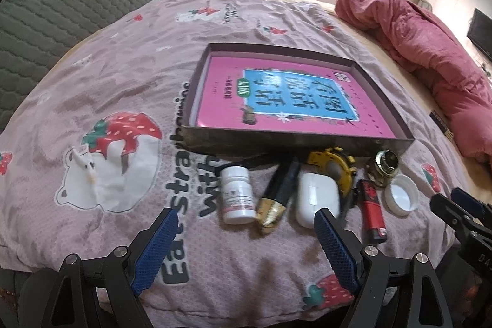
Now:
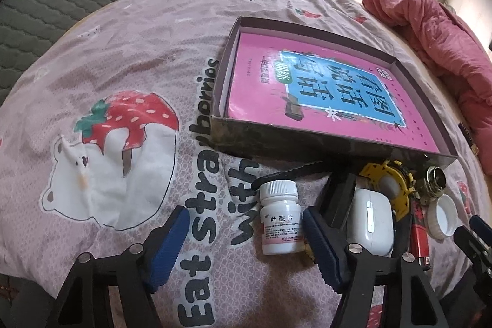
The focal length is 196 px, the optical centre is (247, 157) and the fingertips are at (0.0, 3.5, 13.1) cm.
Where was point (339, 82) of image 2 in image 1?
[293, 90]
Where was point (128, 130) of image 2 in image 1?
[124, 141]
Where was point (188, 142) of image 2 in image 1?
[168, 146]
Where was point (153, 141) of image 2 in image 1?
[143, 147]
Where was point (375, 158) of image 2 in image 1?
[319, 148]
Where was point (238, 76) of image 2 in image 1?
[206, 95]
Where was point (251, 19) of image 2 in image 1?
[219, 44]
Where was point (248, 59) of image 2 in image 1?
[215, 80]
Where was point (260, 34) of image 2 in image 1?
[228, 56]
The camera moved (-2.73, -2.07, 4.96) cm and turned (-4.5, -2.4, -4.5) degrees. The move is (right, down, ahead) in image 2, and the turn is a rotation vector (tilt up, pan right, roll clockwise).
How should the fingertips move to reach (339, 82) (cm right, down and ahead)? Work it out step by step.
In image 1: (293, 90)
Lens distortion: too large to triangulate
Depth ≈ 21.6 cm
Right of the camera ≈ 11.6 cm
Down from the camera ≈ -9.6 cm
Offset = (right, down, depth) - fingertips = (11.6, -9.6, 21.6) - (0.0, 3.5, 13.1) = (11.6, -13.1, 8.5) cm
Between the fingers? no
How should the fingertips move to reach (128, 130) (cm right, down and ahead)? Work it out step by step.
In image 1: (124, 141)
Lens distortion: too large to triangulate
Depth ≈ 14.0 cm
Right of the camera ≈ -9.9 cm
Down from the camera ≈ -2.2 cm
Offset = (right, down, depth) - fingertips = (-9.9, -2.2, 14.0) - (0.0, 3.5, 13.1) = (-9.9, -5.7, 0.9) cm
Between the fingers? no
